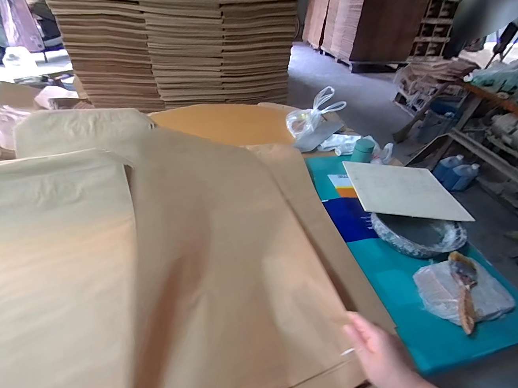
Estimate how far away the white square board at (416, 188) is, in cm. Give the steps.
Edges: (343, 162), (474, 221)
Actual size ≈ 40.7 cm
Size in pixels = √((474 − 343)² + (221 − 162)²) = 144 px
Focal length ≈ 240 px
Depth = focal length × actual size ÷ size in pixels = 240 × 40.7 ÷ 144 = 67.8 cm
